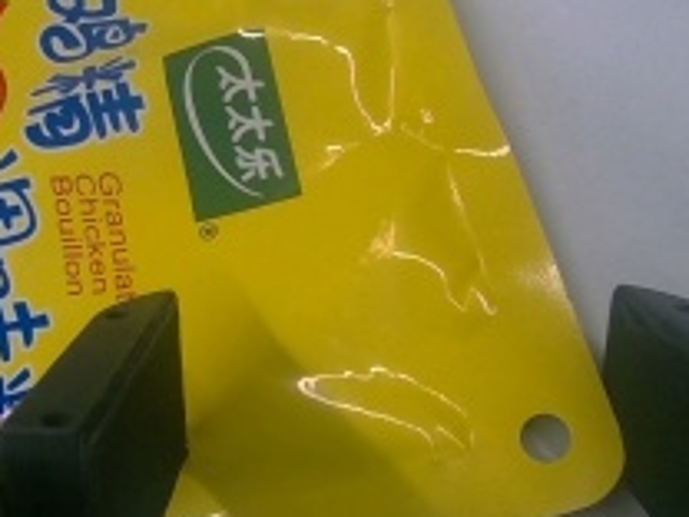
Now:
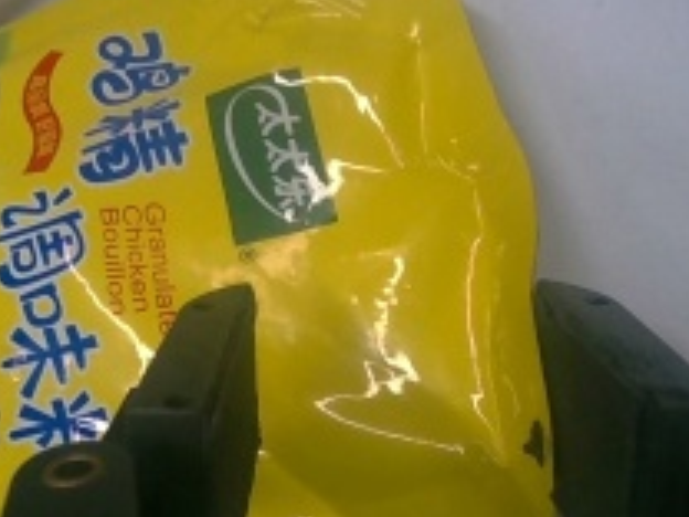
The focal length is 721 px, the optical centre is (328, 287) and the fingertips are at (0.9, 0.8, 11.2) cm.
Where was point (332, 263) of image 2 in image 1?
[298, 240]
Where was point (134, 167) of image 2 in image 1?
[86, 132]
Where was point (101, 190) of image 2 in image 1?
[50, 156]
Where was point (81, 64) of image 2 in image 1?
[28, 16]
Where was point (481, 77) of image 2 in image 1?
[456, 48]
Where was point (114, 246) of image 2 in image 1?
[68, 220]
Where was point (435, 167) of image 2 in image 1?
[405, 138]
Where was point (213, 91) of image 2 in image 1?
[172, 51]
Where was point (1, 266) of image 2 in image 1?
out of view
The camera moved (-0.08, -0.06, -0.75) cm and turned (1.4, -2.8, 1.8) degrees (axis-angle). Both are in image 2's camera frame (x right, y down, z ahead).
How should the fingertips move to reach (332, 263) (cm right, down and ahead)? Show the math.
Match in image 1: (298, 240)
Lens distortion: small
With the camera's turn undone = (298, 240) rotated by (-1.4, 2.8, -1.8) degrees = (332, 258)
Shift in y = 258 − 263 = -5 px, too small to triangulate
Estimated depth ≈ 10.7 cm
Right of the camera = (x − centre x) × depth ÷ focal length = (332 − 328) × 10.7 ÷ 721 = 0.1 cm
Down from the camera = (y − centre y) × depth ÷ focal length = (263 − 287) × 10.7 ÷ 721 = -0.4 cm
Offset = (right, down, depth) − fingertips = (0.1, -0.4, 10.7) − (0.9, 0.8, 11.2) = (-0.8, -1.2, -0.5) cm
Is that point where the fingertips would close? maybe
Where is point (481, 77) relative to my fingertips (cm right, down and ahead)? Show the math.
Match in image 1: (456, 48)
Lens distortion: small, but there's too little parallax to triangulate reliably
Estimated depth ≈ 12.0 cm
Right of the camera = (x − centre x) × depth ÷ focal length = (481 − 328) × 12.0 ÷ 721 = 2.5 cm
Down from the camera = (y − centre y) × depth ÷ focal length = (77 − 287) × 12.0 ÷ 721 = -3.5 cm
Offset = (right, down, depth) − fingertips = (2.5, -3.5, 12.0) − (0.9, 0.8, 11.2) = (1.6, -4.3, 0.8) cm
Is that point where the fingertips would close? no
